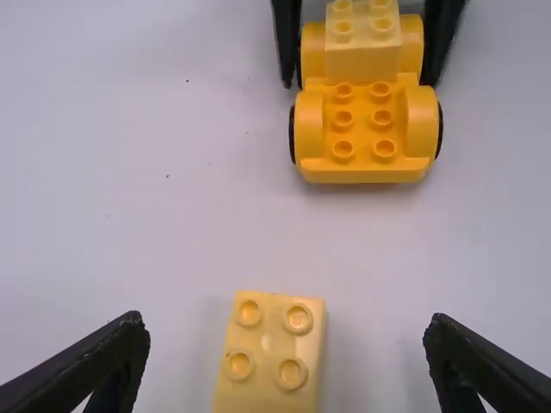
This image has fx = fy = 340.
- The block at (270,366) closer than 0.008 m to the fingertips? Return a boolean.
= false
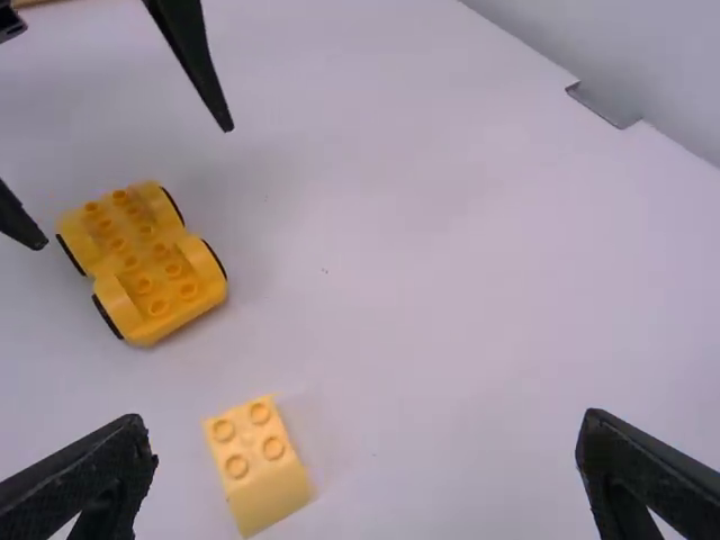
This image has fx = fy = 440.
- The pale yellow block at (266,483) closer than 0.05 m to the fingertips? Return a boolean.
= false
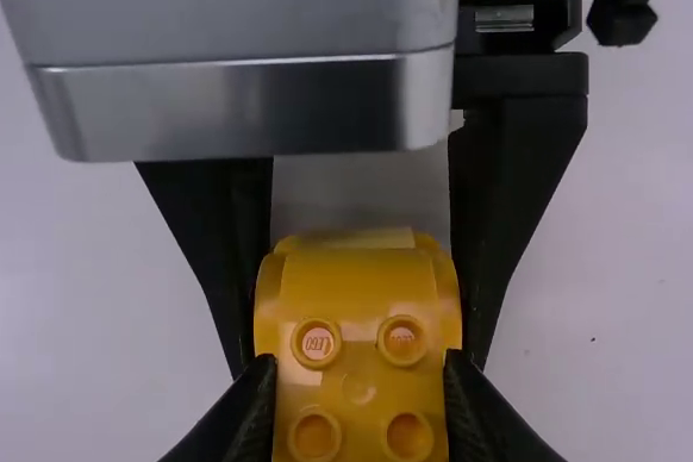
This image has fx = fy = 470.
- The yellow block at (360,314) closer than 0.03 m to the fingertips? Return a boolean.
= true
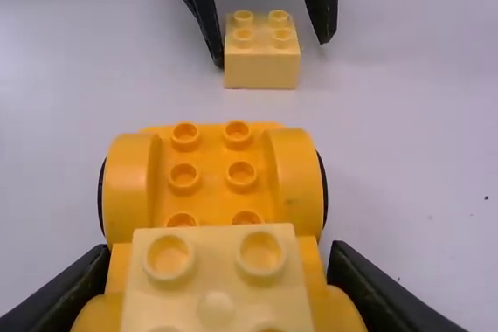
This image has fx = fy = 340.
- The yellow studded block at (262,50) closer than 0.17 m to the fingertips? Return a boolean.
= true
